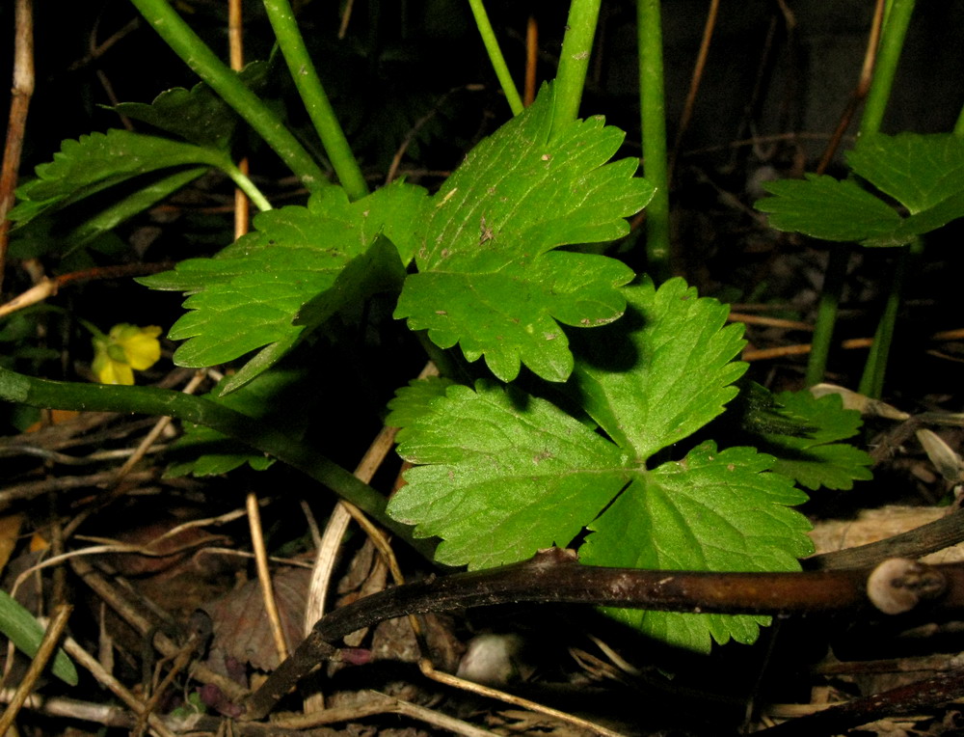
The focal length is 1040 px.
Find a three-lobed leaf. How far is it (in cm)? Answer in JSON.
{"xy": [617, 477], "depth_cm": 17.6}
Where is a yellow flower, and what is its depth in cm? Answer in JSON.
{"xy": [125, 352], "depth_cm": 25.2}
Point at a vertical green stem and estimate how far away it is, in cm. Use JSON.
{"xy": [888, 322], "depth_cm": 21.2}
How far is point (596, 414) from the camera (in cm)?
17.8
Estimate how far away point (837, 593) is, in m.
0.12
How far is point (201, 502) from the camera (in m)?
0.24
